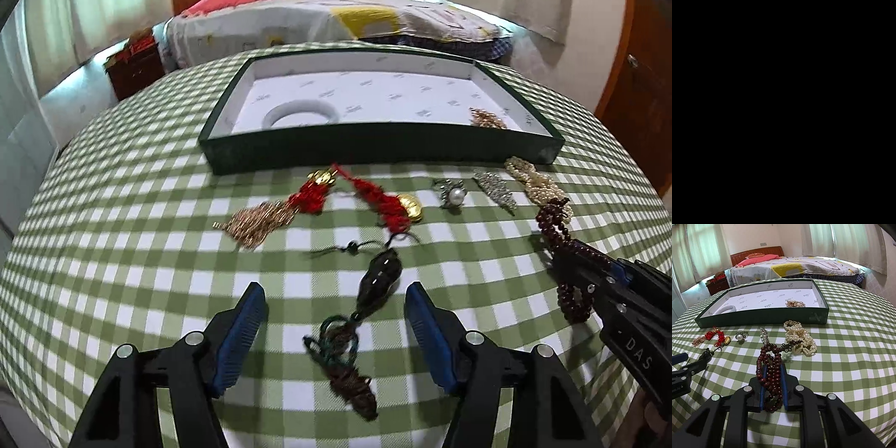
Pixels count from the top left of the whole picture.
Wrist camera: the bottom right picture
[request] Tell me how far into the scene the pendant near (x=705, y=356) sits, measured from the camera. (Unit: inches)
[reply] 5.4 in
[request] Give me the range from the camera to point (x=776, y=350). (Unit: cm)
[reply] 13.0 cm
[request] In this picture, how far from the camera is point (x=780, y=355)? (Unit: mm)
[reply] 129 mm
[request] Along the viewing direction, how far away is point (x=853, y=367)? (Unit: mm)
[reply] 121 mm
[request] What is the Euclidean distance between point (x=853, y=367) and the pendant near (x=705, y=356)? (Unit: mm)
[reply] 230 mm
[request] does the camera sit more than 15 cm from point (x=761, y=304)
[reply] Yep
